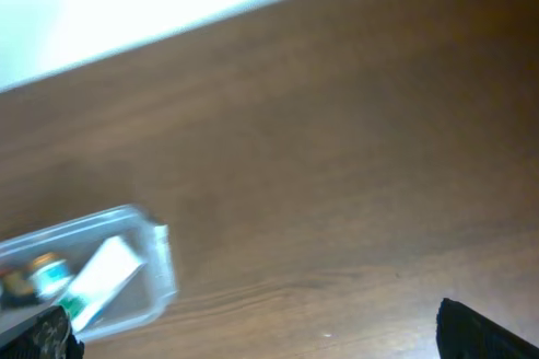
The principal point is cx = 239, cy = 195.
### What are the camera-frame x, y, z coordinates of the small bottle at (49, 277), in inches? The axes are x right, y down, z forward.
(-9.9, 4.3, 18.4)

